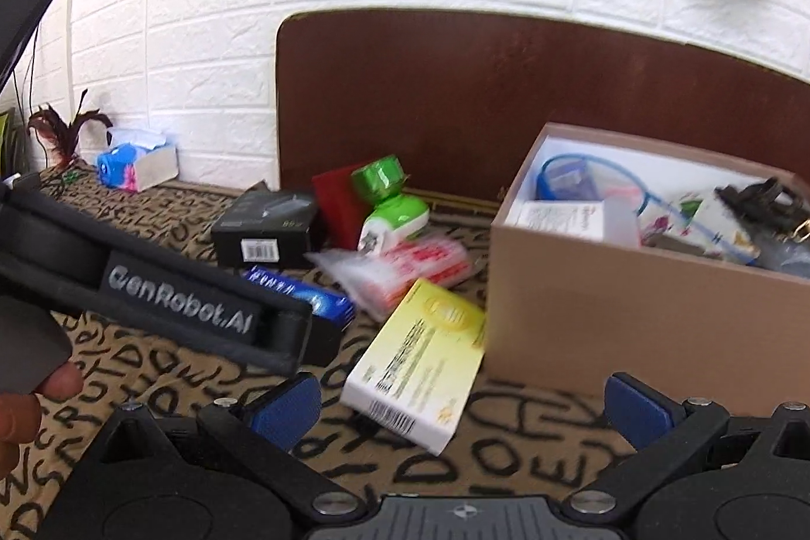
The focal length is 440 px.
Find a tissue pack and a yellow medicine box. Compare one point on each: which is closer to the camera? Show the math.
Tissue pack: pixel (137, 163), depth ≈ 54.4 cm
Yellow medicine box: pixel (420, 356), depth ≈ 26.5 cm
Comparison: 26.5 < 54.4
Answer: yellow medicine box
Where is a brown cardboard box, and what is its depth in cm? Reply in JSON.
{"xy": [680, 348], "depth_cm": 24.5}
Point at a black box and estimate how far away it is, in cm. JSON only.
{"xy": [265, 231], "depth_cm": 36.9}
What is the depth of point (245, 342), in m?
0.092
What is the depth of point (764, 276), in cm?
20.4
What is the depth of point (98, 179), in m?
0.614
